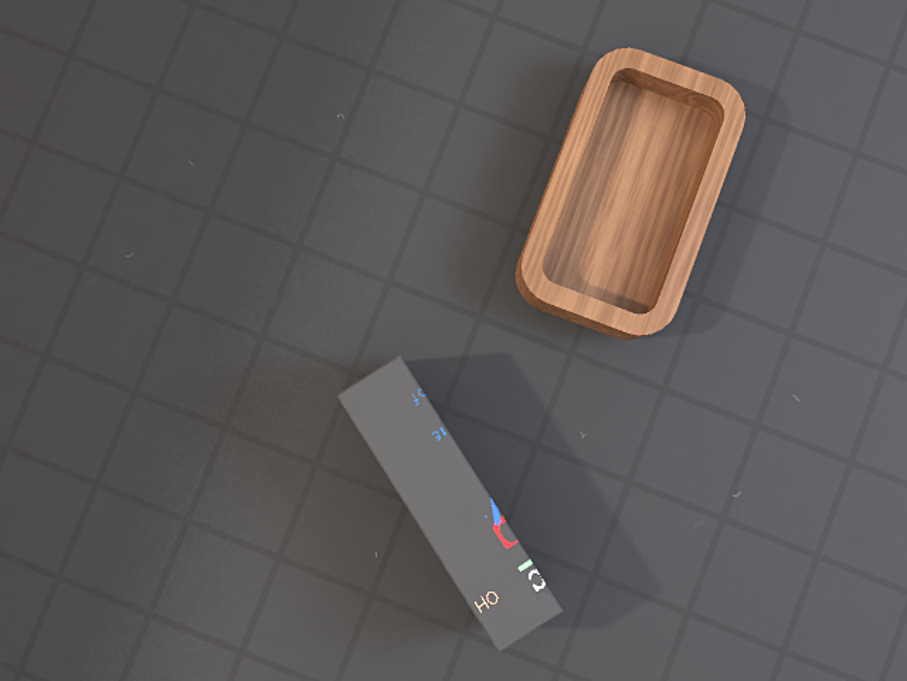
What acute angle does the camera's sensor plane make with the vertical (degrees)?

85 degrees.

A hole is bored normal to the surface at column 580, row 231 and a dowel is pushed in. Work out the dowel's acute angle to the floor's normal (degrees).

0 degrees.

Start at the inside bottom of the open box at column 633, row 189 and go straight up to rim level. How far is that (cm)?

1.7 centimetres.

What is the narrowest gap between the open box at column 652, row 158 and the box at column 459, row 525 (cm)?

6.2 centimetres.

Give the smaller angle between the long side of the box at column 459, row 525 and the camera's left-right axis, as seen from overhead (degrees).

57 degrees.

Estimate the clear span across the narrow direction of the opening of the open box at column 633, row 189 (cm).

5.2 centimetres.

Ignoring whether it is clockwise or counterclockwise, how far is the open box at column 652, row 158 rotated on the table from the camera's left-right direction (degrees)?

69 degrees.

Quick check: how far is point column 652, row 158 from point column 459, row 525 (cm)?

18.7 centimetres.

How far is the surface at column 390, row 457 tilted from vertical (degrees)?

90 degrees.

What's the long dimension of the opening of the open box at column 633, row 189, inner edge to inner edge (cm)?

10.1 centimetres.

